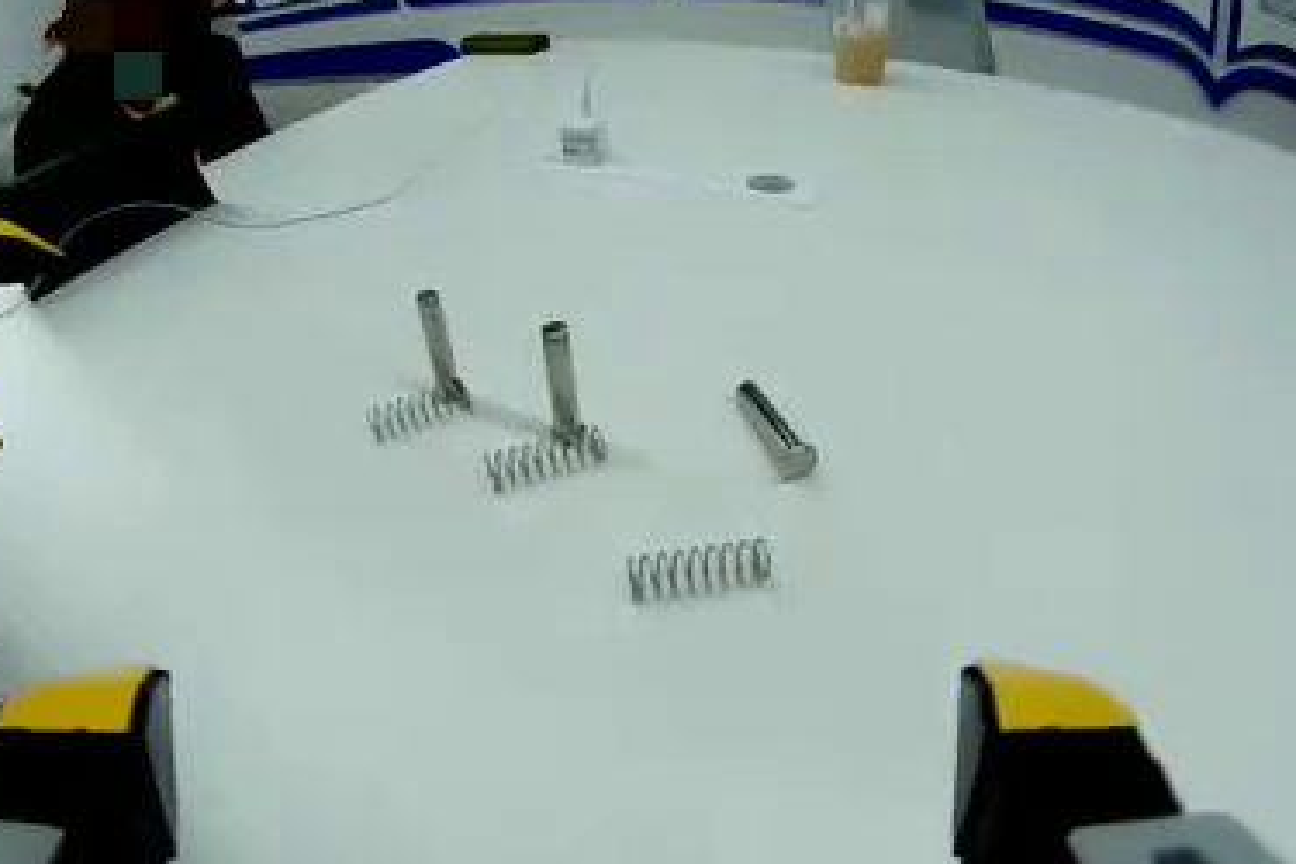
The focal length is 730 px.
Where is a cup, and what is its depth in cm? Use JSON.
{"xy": [858, 19], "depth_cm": 79.0}
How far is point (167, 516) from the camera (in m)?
0.306
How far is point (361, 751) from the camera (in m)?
0.204
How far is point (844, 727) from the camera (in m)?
0.194
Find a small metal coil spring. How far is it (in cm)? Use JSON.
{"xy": [682, 571], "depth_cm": 25.6}
